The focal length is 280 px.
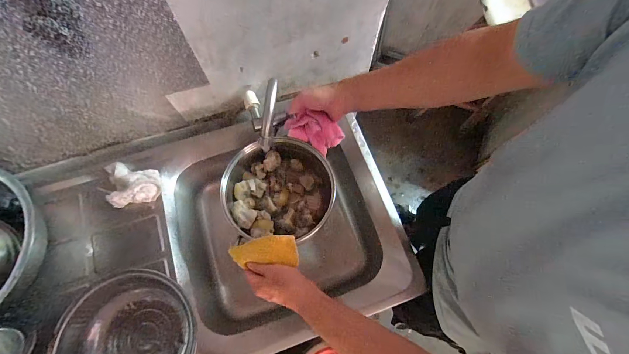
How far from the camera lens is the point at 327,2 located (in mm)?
497

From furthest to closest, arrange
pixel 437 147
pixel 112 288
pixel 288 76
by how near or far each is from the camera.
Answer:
pixel 437 147 > pixel 288 76 > pixel 112 288

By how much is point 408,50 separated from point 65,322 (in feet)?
6.145

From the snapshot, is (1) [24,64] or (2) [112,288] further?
(2) [112,288]

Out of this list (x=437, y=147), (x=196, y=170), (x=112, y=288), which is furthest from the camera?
(x=437, y=147)

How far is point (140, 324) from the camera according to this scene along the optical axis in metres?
0.558

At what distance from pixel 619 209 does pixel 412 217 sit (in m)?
1.240

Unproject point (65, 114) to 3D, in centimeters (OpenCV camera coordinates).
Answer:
(-47.3, -11.8, 53.5)

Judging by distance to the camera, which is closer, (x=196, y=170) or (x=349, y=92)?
(x=349, y=92)

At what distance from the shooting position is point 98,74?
0.479 m

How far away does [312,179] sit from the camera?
661 mm

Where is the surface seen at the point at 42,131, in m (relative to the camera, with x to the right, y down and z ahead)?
(-0.537, -0.089, 0.557)

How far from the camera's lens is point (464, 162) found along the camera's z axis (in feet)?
4.989

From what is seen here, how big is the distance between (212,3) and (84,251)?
0.578 m

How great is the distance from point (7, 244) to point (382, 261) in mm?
787

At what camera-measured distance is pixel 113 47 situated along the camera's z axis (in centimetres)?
44.5

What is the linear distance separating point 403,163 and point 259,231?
3.844ft

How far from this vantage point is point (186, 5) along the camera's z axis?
41.8 centimetres

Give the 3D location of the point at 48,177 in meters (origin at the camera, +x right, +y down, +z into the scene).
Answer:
(-0.611, 0.001, 0.647)

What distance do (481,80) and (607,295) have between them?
0.322 m

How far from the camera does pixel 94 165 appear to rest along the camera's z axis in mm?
674

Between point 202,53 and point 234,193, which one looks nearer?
point 202,53

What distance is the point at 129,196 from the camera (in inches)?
23.74
